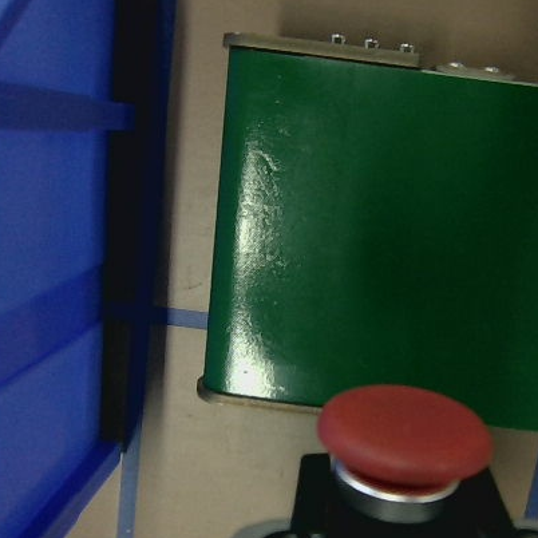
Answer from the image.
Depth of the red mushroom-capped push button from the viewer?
Roughly 125 millimeters.
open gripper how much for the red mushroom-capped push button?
The red mushroom-capped push button: about 36 millimeters.
